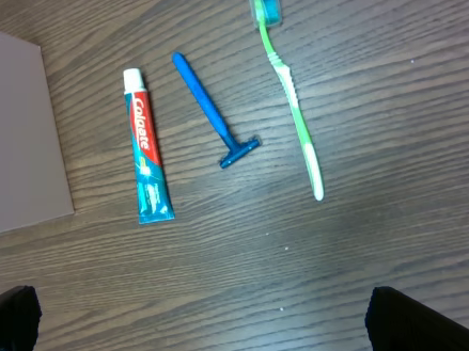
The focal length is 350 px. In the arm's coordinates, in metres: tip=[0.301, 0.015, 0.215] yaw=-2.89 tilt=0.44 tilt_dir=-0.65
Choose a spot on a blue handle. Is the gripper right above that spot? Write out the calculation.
Blue handle: pixel (185, 69)
Spot straight below the gripper: (270, 199)
Error right in the picture ≈ -0.077 m
Error up in the picture ≈ 0.118 m
Picture right, in the arm's axes = (cos(yaw), sin(yaw)) = (cos(-2.89), sin(-2.89)) = (-0.969, -0.249)
Picture up, in the arm's axes = (-sin(yaw), cos(yaw)) = (0.249, -0.969)
Move = error right × picture right + error up × picture up = -0.077 × (-0.969, -0.249) + 0.118 × (0.249, -0.969) = (0.104, -0.095) m
New position = tip + move = (0.301, 0.015) + (0.104, -0.095) = (0.405, -0.080) m
Distance to move = √(0.104² + (-0.095)²) = 0.141 m
Lined up (within 0.02 m)? 0.141 ≥ 0.02, so no
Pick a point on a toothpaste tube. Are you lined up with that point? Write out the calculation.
Toothpaste tube: pixel (152, 189)
Spot straight below the gripper: (270, 199)
Error right in the picture ≈ -0.110 m
Error up in the picture ≈ 0.008 m
Picture right, in the arm's axes = (cos(yaw), sin(yaw)) = (cos(-2.89), sin(-2.89)) = (-0.969, -0.249)
Picture up, in the arm's axes = (-sin(yaw), cos(yaw)) = (0.249, -0.969)
Move = error right × picture right + error up × picture up = -0.110 × (-0.969, -0.249) + 0.008 × (0.249, -0.969) = (0.109, 0.020) m
New position = tip + move = (0.301, 0.015) + (0.109, 0.020) = (0.410, 0.035) m
Distance to move = √(0.109² + 0.020²) = 0.111 m
Lined up (within 0.02 m)? 0.111 ≥ 0.02, so no
